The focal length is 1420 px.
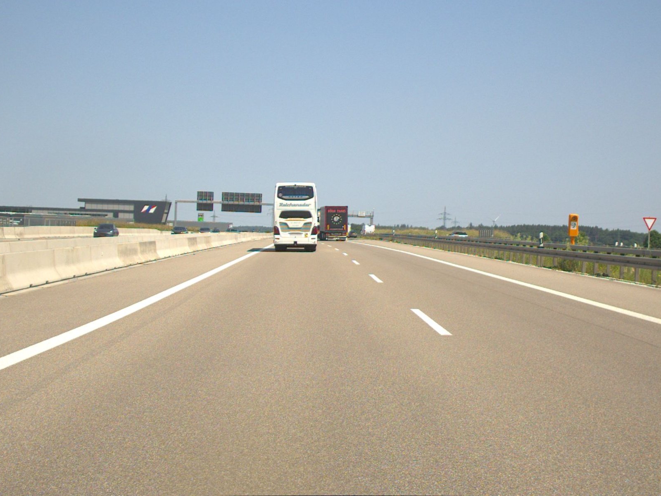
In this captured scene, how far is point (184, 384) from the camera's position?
531 inches

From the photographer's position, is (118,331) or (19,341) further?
(118,331)

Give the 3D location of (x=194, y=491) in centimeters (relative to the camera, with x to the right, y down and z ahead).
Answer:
(-78, 139, 816)

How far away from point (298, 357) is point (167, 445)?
6522mm

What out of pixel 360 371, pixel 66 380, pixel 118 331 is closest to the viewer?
pixel 66 380

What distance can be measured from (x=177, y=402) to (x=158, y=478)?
3.54m

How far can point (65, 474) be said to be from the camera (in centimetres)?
866

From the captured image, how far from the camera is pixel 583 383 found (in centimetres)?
1379

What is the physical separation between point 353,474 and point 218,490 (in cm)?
95

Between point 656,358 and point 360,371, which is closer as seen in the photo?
point 360,371

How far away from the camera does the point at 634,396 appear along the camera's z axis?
1281 centimetres

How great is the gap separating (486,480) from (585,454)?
1267 millimetres

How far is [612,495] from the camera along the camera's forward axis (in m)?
8.03

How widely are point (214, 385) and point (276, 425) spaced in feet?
9.02

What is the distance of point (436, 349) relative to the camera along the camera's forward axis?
17.3 metres

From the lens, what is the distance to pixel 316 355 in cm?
1654

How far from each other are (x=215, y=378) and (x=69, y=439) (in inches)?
160

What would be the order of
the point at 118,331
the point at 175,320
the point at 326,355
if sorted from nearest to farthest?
the point at 326,355, the point at 118,331, the point at 175,320

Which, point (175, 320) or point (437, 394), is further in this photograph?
point (175, 320)

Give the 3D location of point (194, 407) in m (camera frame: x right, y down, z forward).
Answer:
(-1.14, 1.33, 11.86)

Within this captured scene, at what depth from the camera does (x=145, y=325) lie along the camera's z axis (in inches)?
827

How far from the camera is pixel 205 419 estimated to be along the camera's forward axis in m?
11.1

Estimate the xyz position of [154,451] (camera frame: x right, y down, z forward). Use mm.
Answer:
(-1179, 1358, 9503)
